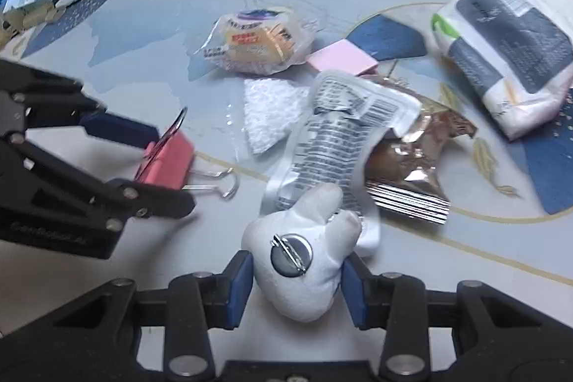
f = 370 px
### Would a 2 centimeters gap between the fingers be too small for the small white plush toy? Return JSON.
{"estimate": true}

### Toward which side of the frame must the small white plush toy be moved to get to the brown wrapper? Say left or right. Return JSON.
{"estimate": "right"}

### Could you check if the clip is to the left or right of the brown wrapper in this image? Return JSON.
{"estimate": "left"}

### In the picture, would the silver pouch be moved right or left to get to the clip? Return JSON.
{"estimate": "left"}

